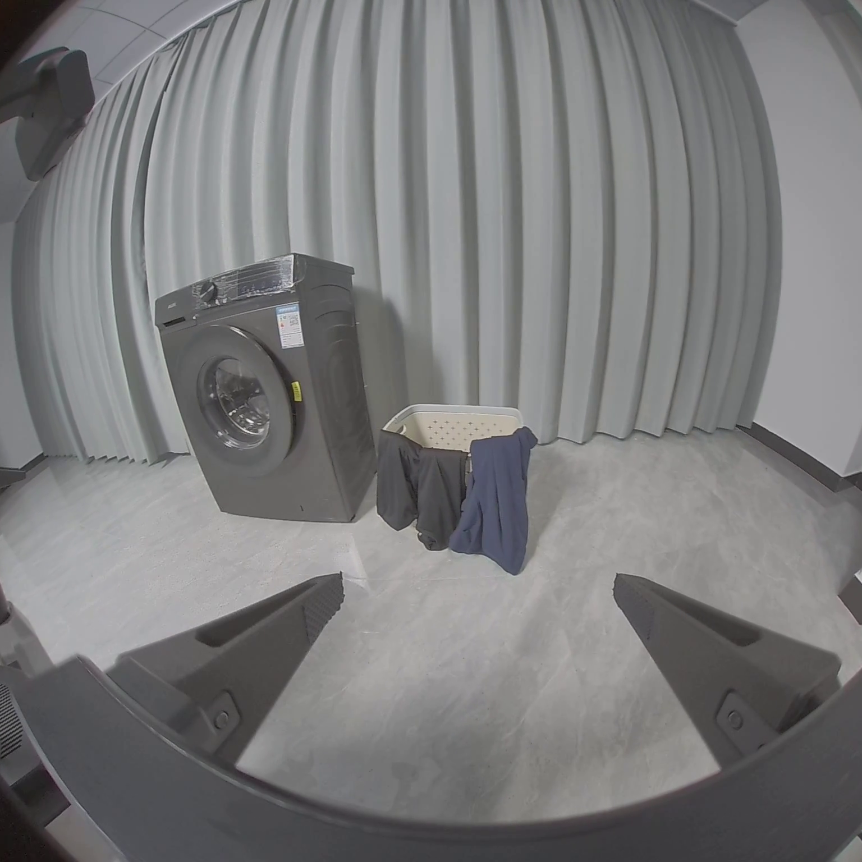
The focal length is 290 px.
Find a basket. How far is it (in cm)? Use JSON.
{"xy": [439, 426], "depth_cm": 97.7}
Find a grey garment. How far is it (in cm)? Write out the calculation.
Pixel: (421, 483)
Edge pixels: (377, 482), (461, 503)
Apparent size = sqrt((461 - 377)^2 + (503 - 482)^2) = 87 px
Real size ≈ 23.7 cm
Distance from the camera = focal length * real size / apparent size = 290 * 23.7 / 87 = 79.0 cm
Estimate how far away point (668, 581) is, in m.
0.658
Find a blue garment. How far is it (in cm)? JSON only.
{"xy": [491, 528], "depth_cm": 69.3}
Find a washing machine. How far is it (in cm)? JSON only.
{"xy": [260, 342], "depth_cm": 66.0}
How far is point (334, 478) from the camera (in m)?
0.837
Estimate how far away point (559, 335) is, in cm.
120.6
